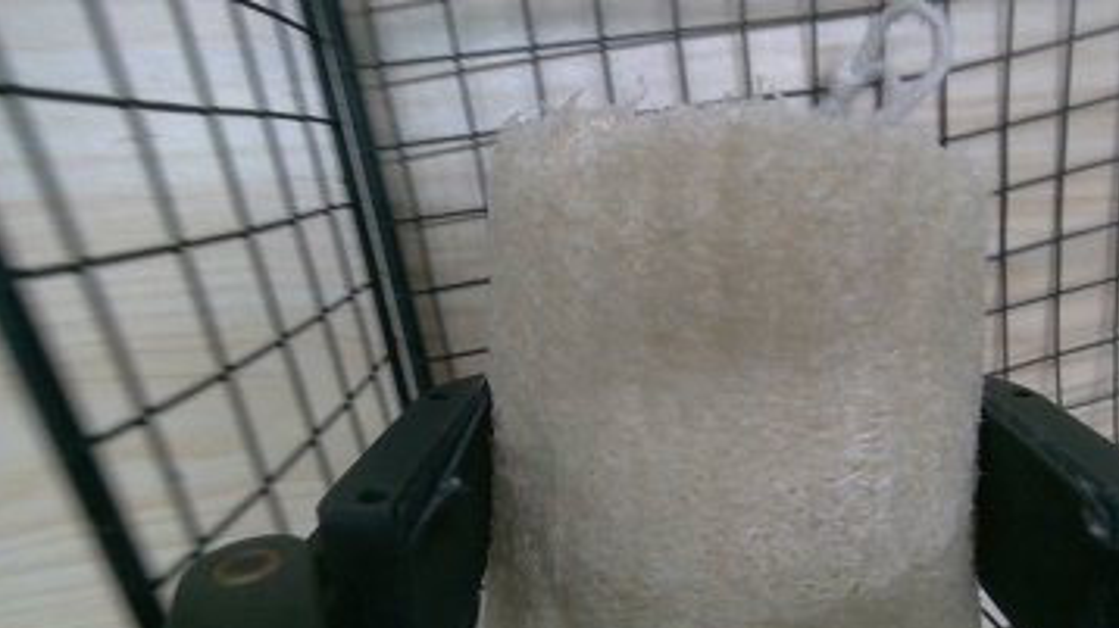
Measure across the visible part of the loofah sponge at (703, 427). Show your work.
Real span ≈ 5.7 cm
Opposite edges: (495, 424), (976, 431)
Apparent span = √((976 − 495)² + (431 − 424)²) = 481 px
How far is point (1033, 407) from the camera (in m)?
0.09
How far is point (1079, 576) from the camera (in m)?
0.07
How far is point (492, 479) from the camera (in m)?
0.09
